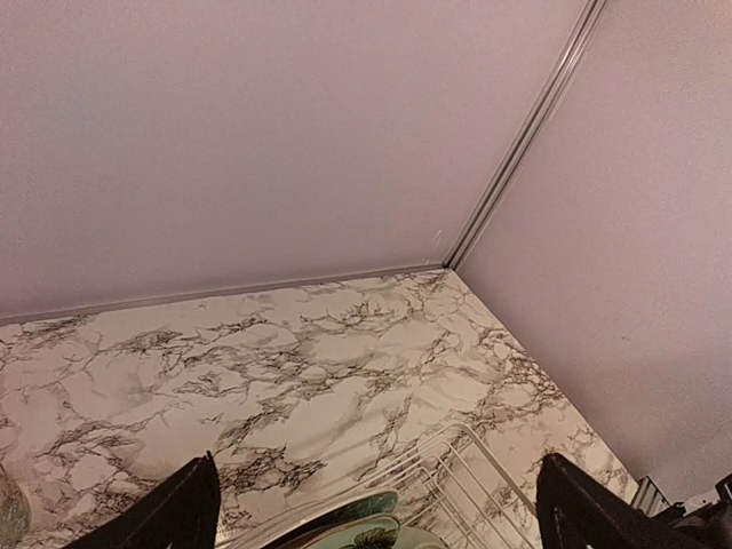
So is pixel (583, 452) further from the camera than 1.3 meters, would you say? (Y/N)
N.

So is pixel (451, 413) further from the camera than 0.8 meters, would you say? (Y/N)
N.

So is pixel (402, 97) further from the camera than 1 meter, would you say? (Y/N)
N.

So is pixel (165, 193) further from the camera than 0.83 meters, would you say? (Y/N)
N.

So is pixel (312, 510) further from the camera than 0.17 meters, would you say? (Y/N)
Y.

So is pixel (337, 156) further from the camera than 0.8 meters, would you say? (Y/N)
N.

